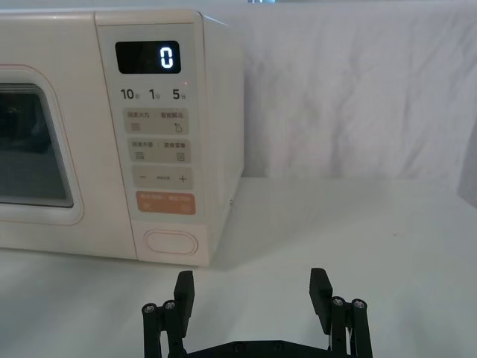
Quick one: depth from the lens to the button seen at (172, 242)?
approximately 30.0 cm
